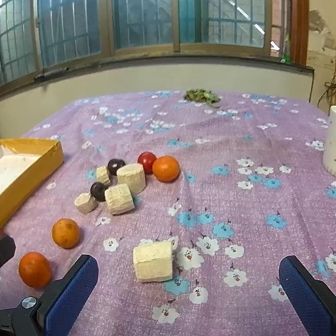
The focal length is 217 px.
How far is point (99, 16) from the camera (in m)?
1.031
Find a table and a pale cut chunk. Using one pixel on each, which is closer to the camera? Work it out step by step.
Table: pixel (259, 205), depth ≈ 24.8 cm
Pale cut chunk: pixel (152, 262), depth ≈ 16.3 cm
Depths: 16.3 < 24.8
Answer: pale cut chunk
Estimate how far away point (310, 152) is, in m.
0.352
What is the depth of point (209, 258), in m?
0.193
